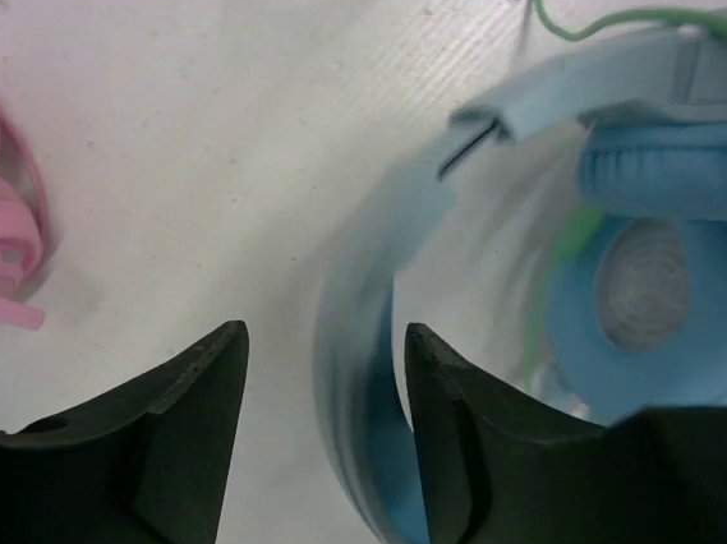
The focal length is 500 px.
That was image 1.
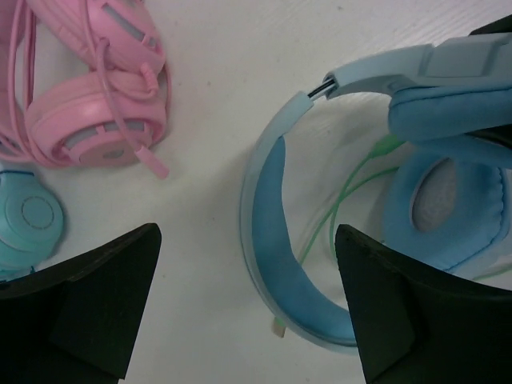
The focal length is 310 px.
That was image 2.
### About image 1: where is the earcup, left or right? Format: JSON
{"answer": "right"}

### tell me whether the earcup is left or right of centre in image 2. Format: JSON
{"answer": "left"}

